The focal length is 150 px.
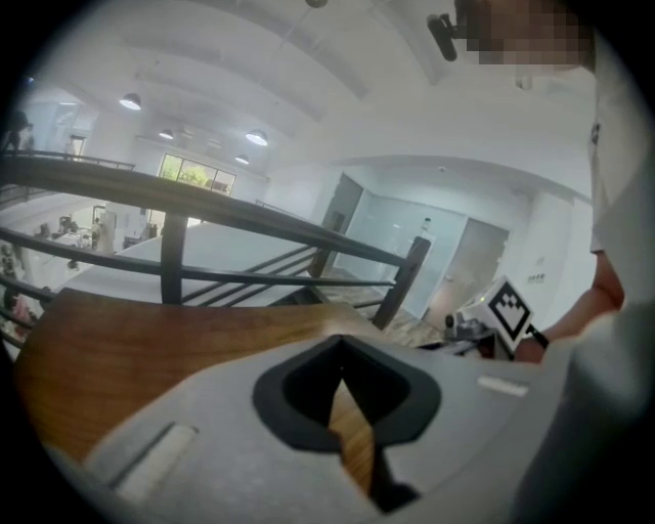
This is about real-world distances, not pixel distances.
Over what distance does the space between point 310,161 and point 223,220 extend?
3706mm

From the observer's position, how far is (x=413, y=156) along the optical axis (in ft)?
5.693

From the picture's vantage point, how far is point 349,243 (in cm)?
82.9

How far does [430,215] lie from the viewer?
3.587 metres

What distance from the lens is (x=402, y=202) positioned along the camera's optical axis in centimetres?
406.1

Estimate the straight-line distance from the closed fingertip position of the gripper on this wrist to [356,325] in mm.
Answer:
621

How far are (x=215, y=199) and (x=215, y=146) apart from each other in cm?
648.7

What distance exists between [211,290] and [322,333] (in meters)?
1.746

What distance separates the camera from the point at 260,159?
4.901 m

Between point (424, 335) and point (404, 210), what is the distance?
3.219 meters

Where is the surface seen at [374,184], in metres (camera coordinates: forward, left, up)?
(4.363, -1.141, 2.348)

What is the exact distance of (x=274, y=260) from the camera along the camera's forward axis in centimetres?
227.2

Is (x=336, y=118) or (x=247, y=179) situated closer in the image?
(x=336, y=118)

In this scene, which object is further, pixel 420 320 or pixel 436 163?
pixel 420 320

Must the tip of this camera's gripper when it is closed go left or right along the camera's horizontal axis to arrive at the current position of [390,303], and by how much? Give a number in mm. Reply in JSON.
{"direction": "right", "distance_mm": 670}

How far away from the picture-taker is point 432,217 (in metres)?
3.552

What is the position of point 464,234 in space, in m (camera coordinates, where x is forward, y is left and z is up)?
(3.081, -3.057, 0.649)

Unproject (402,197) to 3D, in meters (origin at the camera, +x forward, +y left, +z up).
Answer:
(3.934, -1.836, 1.803)

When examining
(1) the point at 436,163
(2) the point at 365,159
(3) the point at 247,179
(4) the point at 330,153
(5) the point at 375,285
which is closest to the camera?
(5) the point at 375,285

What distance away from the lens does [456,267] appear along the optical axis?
3.175m

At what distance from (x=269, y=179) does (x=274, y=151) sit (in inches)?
41.49

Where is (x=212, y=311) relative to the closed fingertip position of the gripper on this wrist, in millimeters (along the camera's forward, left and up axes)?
(279, 388, -99)

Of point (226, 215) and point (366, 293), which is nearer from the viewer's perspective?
point (226, 215)

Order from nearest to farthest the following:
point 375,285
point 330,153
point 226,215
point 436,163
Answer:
point 226,215
point 375,285
point 436,163
point 330,153

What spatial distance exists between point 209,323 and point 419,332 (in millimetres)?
3620

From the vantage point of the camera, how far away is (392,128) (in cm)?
192.7

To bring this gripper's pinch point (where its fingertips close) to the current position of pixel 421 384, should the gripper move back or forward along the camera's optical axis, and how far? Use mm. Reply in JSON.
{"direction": "back", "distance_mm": 61}
